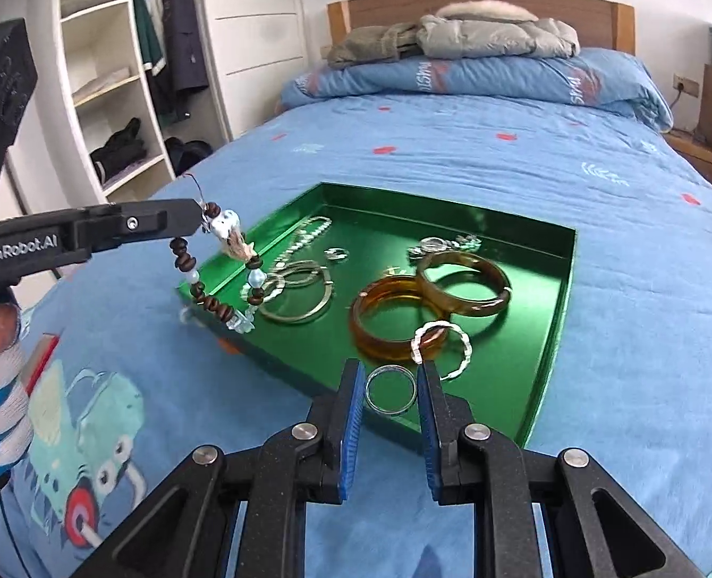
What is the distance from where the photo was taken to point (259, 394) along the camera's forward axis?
0.214 m

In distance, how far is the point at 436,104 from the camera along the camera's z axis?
2.758ft

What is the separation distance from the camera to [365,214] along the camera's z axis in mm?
369

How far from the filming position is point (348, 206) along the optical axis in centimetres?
38.4

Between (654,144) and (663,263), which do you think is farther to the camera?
(654,144)

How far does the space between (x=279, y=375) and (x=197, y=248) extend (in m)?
0.262

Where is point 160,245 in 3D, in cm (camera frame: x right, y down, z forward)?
(-29.9, -6.4, 43.3)

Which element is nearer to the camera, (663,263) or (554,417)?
(554,417)

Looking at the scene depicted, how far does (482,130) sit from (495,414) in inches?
24.10

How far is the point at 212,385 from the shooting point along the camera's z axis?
0.227m

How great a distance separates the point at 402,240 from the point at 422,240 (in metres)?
0.027

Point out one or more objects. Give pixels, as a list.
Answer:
- bracelet (213,275)
- thin silver ring (391,389)

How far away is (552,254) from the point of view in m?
0.260

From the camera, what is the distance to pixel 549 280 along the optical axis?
9.53 inches

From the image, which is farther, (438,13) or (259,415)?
(438,13)

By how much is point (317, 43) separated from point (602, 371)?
6.817 feet

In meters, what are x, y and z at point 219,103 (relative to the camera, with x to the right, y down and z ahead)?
(-0.651, -0.838, 1.235)

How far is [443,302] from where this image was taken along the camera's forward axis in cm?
21.7
